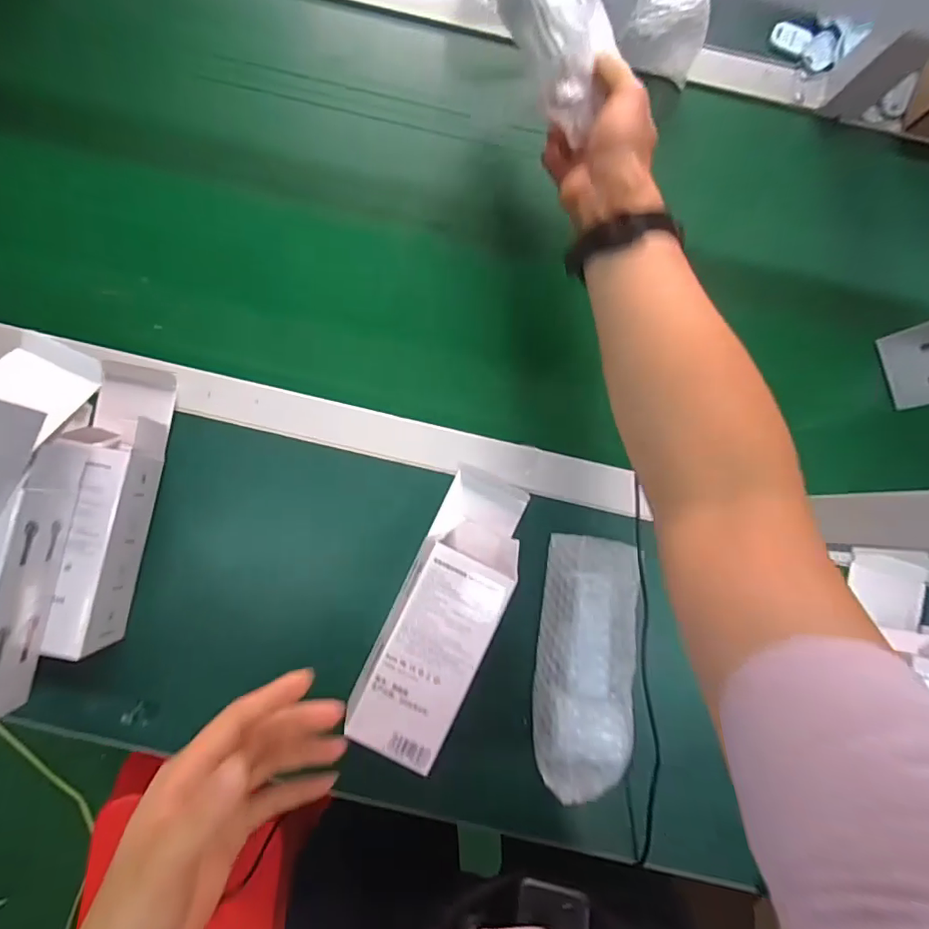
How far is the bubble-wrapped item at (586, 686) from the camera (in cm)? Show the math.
Endpoints: (588, 535), (578, 806)
Actual size ≈ 22.2 cm
Apparent size = √((588 − 578)² + (806 − 535)²) = 271 px
Focal length ≈ 530 px
Distance = focal length × actual size ÷ apparent size = 530 × 22.2 ÷ 271 = 43.4 cm
